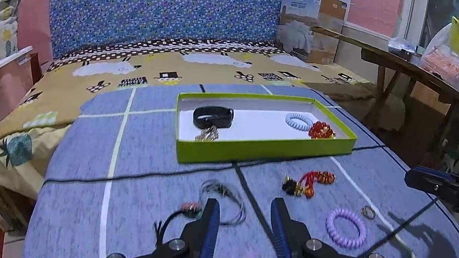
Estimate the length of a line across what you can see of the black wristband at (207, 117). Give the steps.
Physical size ~ 6.2 cm
Endpoints: (193, 118), (233, 116)
Size in the image = sqrt((233 - 193)**2 + (118 - 116)**2) = 40 px
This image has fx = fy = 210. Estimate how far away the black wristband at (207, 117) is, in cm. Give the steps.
Distance from the camera = focal length * physical size / size in the image = 210 * 6.2 / 40 = 32.5 cm
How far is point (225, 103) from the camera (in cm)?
38.0
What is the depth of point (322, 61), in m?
1.351
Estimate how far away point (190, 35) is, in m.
1.263
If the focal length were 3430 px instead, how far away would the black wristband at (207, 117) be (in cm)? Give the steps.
Distance from the camera = focal length * physical size / size in the image = 3430 * 6.2 / 40 = 531.6 cm
